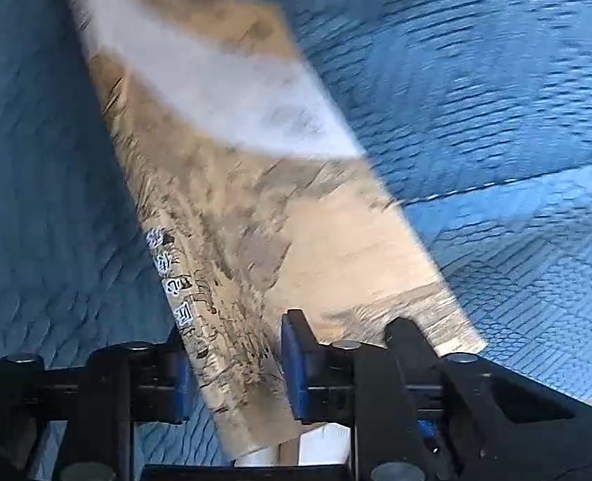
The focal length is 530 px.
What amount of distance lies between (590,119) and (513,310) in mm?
200

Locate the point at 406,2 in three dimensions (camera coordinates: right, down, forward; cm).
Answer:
(7.7, -15.9, 33.1)

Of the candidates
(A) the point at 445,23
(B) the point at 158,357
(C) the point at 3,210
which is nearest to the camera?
(B) the point at 158,357

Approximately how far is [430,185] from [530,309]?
168 millimetres

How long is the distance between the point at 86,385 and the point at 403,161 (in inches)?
14.05

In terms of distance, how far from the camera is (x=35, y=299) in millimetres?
201

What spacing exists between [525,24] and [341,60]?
13.6 cm

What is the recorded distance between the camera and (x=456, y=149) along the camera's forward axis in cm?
39.3

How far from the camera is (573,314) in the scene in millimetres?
460

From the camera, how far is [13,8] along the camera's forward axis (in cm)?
19.2

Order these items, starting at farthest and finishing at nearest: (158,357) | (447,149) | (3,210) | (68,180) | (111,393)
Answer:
(447,149)
(68,180)
(3,210)
(158,357)
(111,393)

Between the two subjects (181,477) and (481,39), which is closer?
(181,477)

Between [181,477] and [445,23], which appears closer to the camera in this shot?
[181,477]

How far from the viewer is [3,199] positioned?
0.190 metres

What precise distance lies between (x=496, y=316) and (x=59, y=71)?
43.3 centimetres

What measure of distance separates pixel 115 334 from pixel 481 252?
0.978 feet

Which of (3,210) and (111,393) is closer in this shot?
(111,393)

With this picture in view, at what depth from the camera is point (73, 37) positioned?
225mm

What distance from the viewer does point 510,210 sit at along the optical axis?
15.48 inches

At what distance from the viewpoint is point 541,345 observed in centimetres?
50.4

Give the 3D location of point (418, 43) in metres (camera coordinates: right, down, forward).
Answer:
(0.087, -0.135, 0.348)

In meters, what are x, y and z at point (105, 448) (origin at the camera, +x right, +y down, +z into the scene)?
(-0.026, 0.030, 0.067)

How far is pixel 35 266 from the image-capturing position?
203mm
